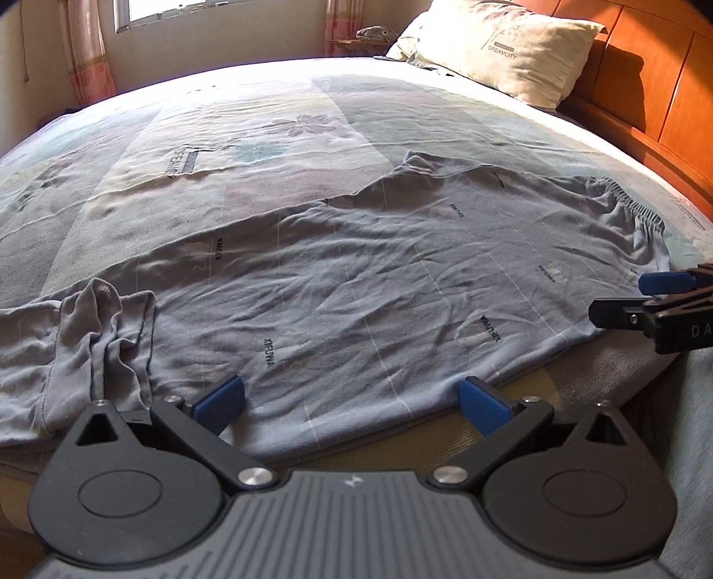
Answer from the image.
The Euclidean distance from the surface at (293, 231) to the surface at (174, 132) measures 37.7 centimetres.
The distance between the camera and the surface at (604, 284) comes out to 20.8 centimetres.
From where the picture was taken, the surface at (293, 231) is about 22.3 centimetres away.
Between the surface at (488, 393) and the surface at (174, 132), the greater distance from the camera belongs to the surface at (174, 132).
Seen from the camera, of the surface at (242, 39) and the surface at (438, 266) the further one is the surface at (242, 39).
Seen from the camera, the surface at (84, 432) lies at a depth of 6.3 centimetres.
